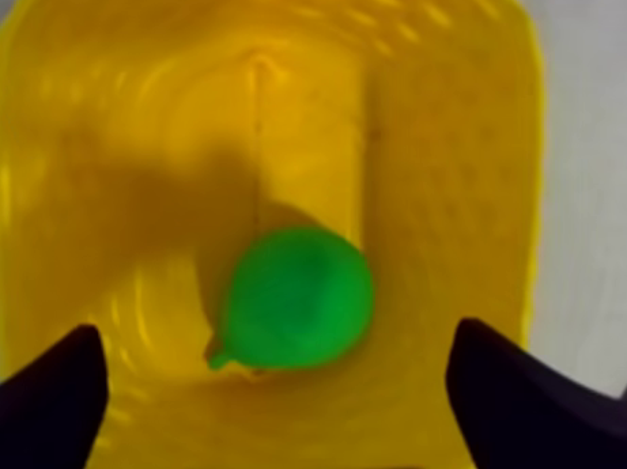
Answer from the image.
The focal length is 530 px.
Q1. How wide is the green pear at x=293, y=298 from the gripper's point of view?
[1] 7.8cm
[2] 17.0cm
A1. 1

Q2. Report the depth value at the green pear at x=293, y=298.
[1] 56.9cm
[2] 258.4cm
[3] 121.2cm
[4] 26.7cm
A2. 4

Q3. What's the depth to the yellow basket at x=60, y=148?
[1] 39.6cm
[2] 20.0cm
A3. 2

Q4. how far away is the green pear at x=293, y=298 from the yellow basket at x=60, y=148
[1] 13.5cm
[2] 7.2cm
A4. 1

